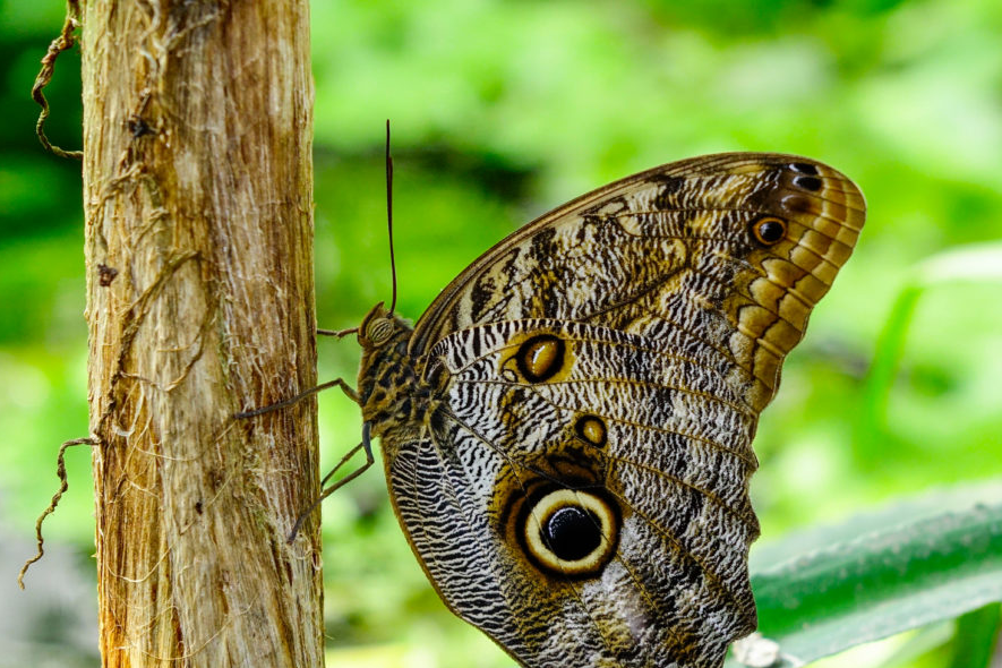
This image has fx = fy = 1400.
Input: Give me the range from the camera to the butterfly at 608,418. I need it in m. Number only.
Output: 0.224
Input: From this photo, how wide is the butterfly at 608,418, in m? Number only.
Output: 0.065
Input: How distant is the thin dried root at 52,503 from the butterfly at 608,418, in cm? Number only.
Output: 8.6
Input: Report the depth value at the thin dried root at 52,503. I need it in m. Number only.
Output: 0.185
